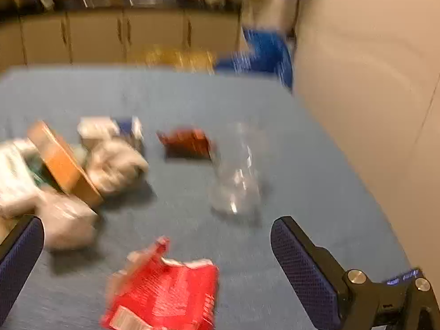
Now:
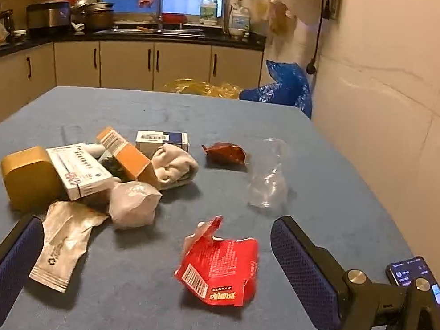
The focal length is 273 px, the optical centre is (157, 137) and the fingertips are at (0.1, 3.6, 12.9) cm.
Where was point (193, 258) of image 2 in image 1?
[129, 297]
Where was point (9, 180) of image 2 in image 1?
out of view
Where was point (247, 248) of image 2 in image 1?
[202, 276]
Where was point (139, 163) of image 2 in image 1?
[69, 174]
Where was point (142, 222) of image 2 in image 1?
[76, 245]
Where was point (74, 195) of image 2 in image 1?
out of view
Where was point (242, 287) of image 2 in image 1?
out of view
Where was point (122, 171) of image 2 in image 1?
[54, 180]
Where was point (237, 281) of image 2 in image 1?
[186, 324]
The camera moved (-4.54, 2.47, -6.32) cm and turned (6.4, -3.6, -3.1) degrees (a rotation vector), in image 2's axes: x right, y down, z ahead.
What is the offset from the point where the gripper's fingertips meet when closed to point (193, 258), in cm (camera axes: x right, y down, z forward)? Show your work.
In image 1: (129, 297)
Lens distortion: too large to triangulate
Depth ≈ 21.4 cm
Right of the camera ≈ 3.1 cm
Down from the camera ≈ 10.3 cm
From the fingertips = (right, down, depth) - fingertips = (3.1, 10.3, 21.4) - (0.1, 3.6, 12.9) = (3.0, 6.7, 8.5) cm
Between the fingers? no
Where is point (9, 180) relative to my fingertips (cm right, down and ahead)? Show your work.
In image 1: out of view, so can't triangulate
Depth ≈ 26.5 cm
Right of the camera ≈ -16.2 cm
Down from the camera ≈ 4.7 cm
From the fingertips = (right, down, depth) - fingertips = (-16.2, 4.7, 26.5) - (0.1, 3.6, 12.9) = (-16.3, 1.1, 13.6) cm
Between the fingers? no
